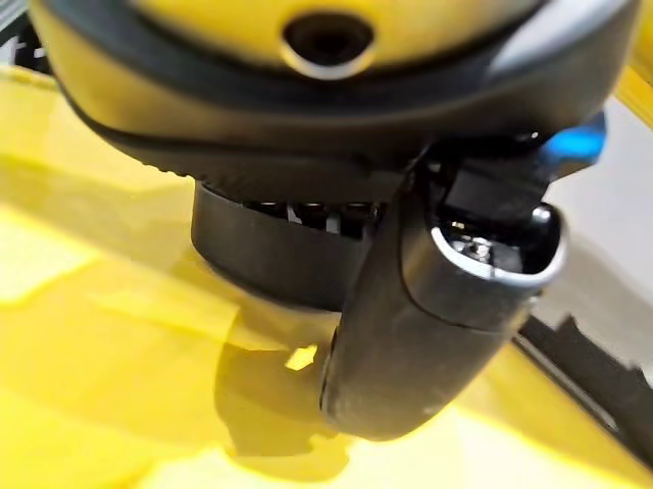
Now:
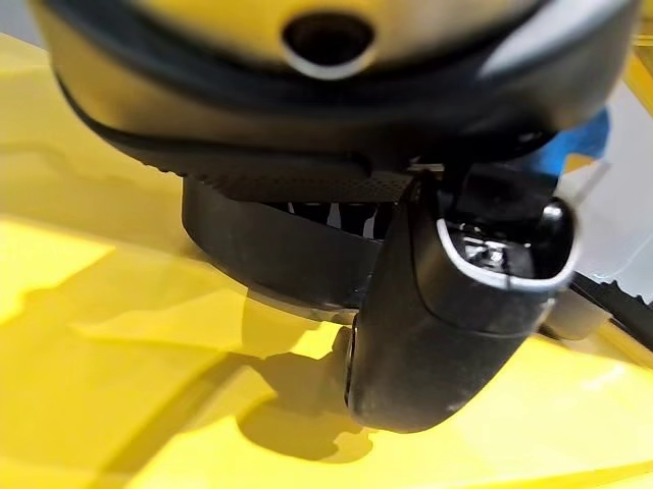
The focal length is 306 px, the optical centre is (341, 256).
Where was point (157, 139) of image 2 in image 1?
on the gripper
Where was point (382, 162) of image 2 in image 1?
on the gripper
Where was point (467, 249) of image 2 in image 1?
moved
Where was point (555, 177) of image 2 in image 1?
on the gripper
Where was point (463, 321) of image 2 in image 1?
on the gripper
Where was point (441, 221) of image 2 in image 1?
moved
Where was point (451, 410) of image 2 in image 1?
on the gripper
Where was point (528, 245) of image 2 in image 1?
on the gripper
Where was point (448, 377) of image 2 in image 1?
on the gripper
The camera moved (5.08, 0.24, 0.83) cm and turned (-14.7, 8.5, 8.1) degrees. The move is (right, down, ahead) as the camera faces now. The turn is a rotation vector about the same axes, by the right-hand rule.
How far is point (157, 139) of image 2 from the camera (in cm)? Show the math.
In image 1: it moves with the camera, so can't triangulate
Depth ≈ 6.0 cm
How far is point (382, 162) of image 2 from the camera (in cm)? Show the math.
In image 1: it moves with the camera, so can't triangulate
Depth ≈ 6.3 cm
